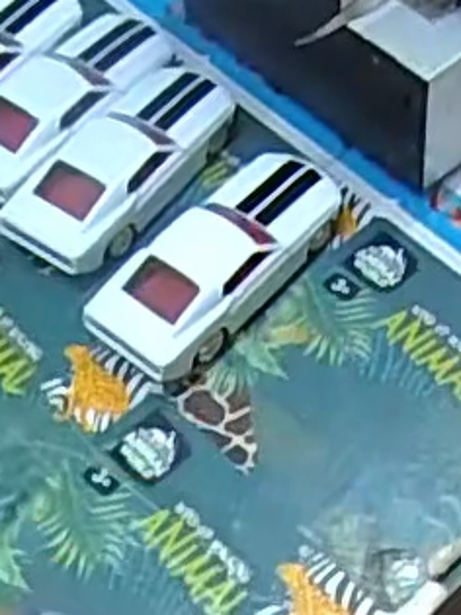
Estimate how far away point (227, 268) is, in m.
0.492
